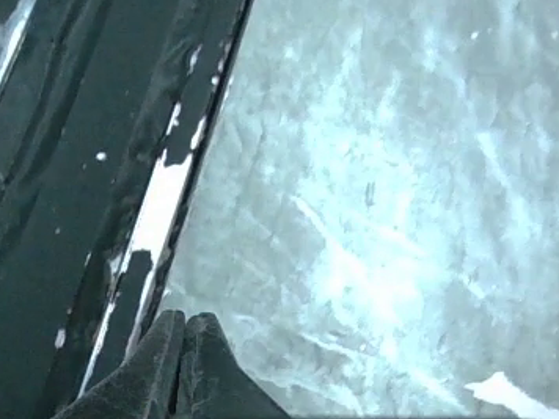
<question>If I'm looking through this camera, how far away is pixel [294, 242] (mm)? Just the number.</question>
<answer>213</answer>
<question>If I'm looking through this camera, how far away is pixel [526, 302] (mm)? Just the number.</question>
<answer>236</answer>
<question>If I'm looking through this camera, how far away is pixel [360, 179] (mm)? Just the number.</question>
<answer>227</answer>
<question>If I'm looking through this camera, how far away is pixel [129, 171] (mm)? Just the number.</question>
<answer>200</answer>
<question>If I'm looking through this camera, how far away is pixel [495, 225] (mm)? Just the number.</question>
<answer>240</answer>
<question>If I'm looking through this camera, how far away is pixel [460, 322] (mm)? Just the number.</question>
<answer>225</answer>
